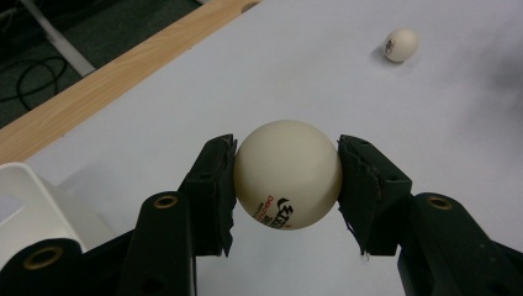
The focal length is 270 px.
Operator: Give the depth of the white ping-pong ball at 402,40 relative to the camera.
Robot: ~12.8 inches
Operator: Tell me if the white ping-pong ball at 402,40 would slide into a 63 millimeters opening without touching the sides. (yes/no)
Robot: yes
